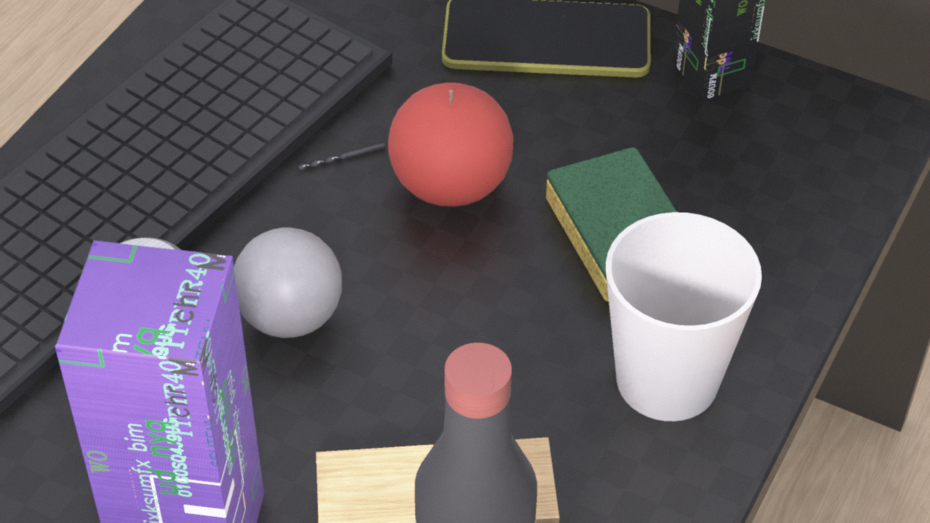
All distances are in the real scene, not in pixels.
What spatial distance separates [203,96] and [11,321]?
217 millimetres

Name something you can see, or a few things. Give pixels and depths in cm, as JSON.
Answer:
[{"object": "cup", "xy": [678, 290], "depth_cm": 110.6}, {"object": "box", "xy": [161, 387], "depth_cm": 88.2}]

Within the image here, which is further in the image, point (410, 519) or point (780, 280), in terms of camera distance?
point (780, 280)

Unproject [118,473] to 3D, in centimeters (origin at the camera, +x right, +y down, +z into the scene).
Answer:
(-17.7, 10.8, 94.5)

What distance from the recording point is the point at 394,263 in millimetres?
1179

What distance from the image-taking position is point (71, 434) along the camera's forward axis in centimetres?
109.0

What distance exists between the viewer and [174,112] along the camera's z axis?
1243 mm

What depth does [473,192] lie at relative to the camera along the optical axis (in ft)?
3.857

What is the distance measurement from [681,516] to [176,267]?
1.103ft

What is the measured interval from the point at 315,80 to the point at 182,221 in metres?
0.149

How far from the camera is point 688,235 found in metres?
1.077

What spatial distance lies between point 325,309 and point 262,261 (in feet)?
0.157

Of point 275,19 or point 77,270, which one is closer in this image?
point 77,270

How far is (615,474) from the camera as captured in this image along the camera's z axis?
3.522 ft

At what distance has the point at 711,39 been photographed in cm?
123.5

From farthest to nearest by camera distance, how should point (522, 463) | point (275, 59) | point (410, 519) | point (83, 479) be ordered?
point (275, 59) > point (83, 479) > point (410, 519) > point (522, 463)

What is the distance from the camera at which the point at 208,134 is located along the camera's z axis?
1234mm

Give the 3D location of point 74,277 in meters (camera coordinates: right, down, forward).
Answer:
(-0.241, 0.010, 1.147)
